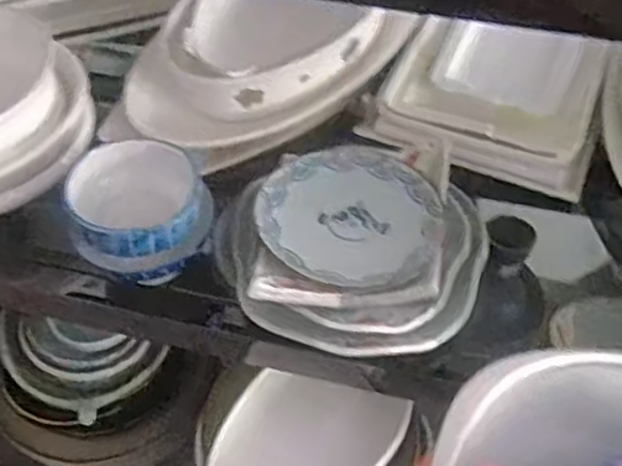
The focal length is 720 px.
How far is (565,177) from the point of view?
733mm

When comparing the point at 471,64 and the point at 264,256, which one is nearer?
the point at 264,256

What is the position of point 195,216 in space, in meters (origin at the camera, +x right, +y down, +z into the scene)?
(-0.104, -0.014, 0.651)

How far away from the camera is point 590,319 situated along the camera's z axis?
37.90 inches

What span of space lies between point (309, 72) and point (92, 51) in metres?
0.664

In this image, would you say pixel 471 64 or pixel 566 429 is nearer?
pixel 566 429

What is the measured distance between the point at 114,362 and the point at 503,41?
59.6 centimetres

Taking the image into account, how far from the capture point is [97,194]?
0.680 m

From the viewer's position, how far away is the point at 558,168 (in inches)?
28.73

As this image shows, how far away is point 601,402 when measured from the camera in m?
0.435

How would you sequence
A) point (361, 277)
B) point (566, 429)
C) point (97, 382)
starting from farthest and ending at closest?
1. point (97, 382)
2. point (361, 277)
3. point (566, 429)

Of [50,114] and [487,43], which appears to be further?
[487,43]

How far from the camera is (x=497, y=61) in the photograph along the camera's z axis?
819 millimetres

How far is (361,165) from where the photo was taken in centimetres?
72.2

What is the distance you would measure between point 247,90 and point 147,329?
312mm

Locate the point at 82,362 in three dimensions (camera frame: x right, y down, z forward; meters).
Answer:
(-0.270, 0.153, 0.850)

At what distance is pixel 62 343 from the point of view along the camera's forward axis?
0.841 m

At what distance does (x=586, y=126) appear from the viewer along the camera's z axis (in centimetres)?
74.8

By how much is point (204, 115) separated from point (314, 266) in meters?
0.240

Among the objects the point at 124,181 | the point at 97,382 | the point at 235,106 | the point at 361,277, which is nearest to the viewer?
the point at 361,277

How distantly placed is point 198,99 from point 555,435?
509 millimetres

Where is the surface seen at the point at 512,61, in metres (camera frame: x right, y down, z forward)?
(0.227, -0.194, 0.816)

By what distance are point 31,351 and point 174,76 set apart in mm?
360
